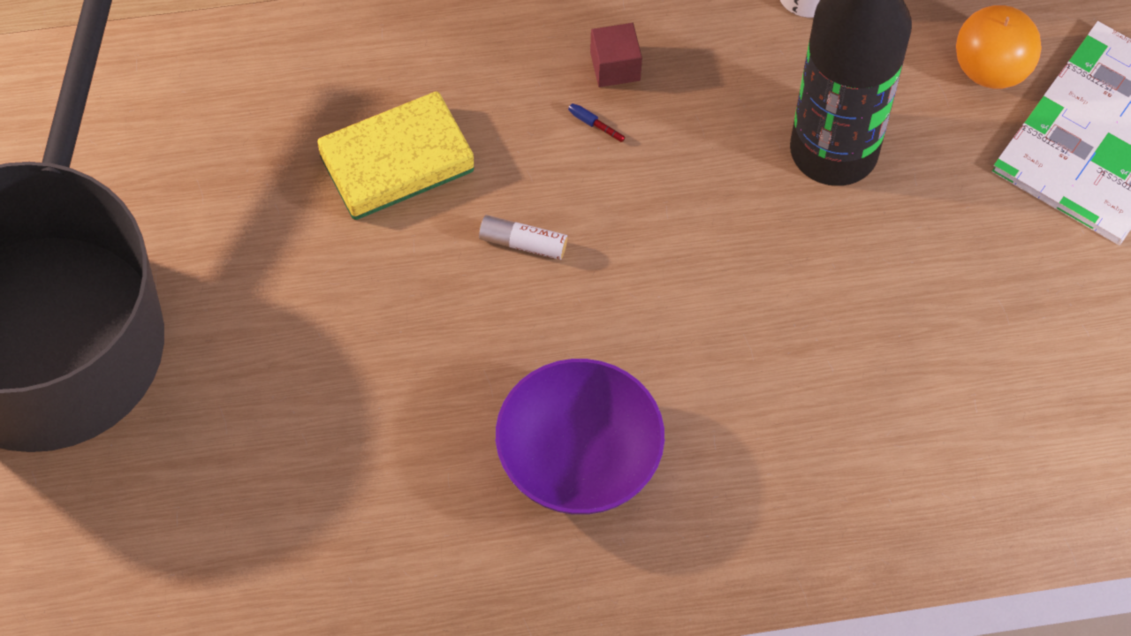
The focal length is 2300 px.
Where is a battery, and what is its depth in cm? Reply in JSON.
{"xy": [522, 237], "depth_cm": 187.6}
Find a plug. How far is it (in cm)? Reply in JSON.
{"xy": [594, 121], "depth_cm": 194.2}
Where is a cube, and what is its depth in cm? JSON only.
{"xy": [616, 55], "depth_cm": 193.8}
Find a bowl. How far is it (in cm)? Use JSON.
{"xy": [580, 436], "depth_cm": 181.2}
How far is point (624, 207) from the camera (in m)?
1.913
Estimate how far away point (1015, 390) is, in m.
1.840
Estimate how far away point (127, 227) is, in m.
1.803
